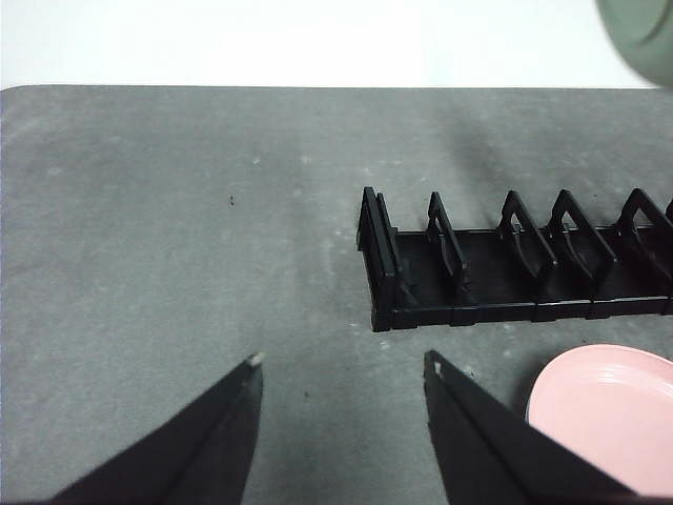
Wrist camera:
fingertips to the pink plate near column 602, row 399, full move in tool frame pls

0.216 m right; 0.187 m down; 0.232 m forward

